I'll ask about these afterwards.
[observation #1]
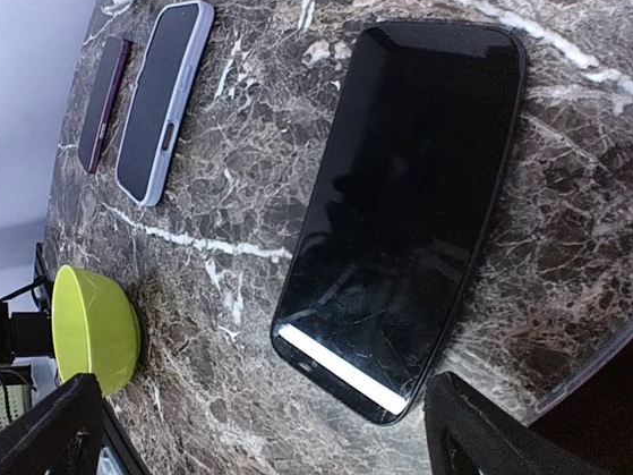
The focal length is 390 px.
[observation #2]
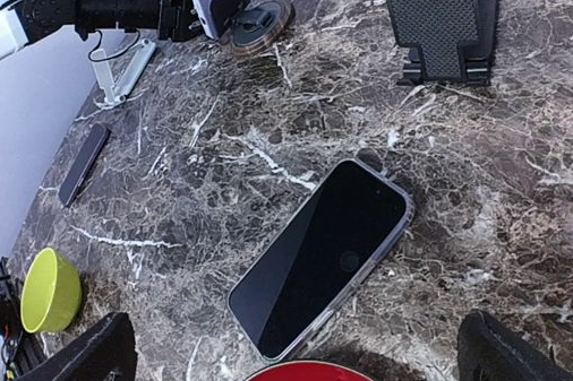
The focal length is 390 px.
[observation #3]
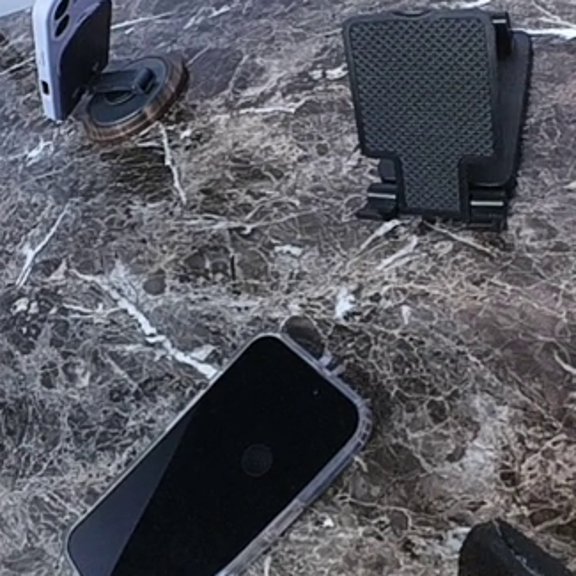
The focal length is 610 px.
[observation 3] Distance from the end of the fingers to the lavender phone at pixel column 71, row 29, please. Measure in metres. 0.368m.
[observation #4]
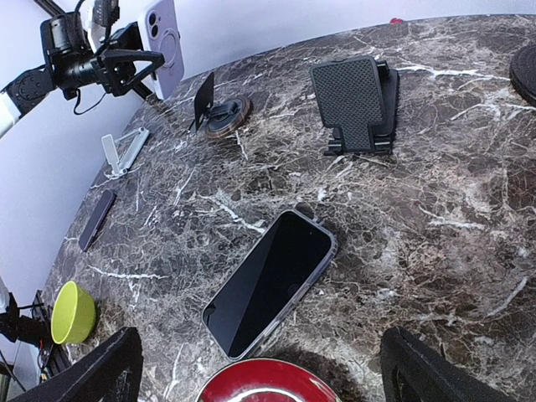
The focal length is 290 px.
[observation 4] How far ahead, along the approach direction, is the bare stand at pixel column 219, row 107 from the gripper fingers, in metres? 0.435m.
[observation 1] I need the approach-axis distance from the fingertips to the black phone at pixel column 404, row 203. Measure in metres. 0.055m.
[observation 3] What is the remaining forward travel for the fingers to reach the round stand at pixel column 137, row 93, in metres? 0.390m.
